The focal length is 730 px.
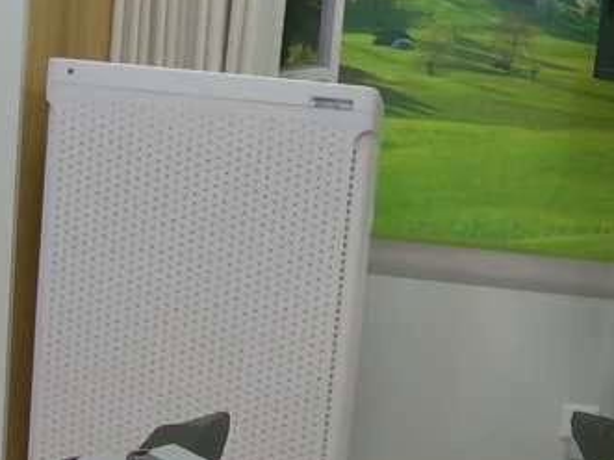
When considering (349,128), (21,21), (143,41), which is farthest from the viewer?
(143,41)

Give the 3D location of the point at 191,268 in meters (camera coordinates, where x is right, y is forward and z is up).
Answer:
(-0.192, 1.245, -0.065)

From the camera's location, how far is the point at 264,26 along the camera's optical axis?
1583 mm

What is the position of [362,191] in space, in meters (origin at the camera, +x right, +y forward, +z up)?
(0.092, 1.197, 0.061)

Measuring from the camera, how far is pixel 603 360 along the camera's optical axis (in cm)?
163.5

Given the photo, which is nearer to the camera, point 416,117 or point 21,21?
point 21,21

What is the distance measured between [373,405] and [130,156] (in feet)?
2.813

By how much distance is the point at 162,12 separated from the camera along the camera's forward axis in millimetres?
1600

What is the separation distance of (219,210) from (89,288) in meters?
0.267

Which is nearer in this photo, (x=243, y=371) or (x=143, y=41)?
(x=243, y=371)

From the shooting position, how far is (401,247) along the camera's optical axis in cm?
170.0

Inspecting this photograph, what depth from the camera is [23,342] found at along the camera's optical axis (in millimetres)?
1358

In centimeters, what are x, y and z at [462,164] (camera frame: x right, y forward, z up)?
(35.9, 166.4, 15.1)

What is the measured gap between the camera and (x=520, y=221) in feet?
5.410

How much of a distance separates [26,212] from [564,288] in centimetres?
114.5

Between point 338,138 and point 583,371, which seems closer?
point 338,138

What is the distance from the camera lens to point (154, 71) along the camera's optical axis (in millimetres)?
1232

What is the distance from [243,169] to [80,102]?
0.977ft

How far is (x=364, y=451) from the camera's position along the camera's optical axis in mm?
1738

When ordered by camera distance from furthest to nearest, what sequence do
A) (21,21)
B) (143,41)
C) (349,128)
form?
(143,41) > (21,21) > (349,128)

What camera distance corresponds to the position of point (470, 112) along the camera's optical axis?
5.426 ft

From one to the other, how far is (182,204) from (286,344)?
0.952ft

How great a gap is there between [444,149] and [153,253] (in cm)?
74.4
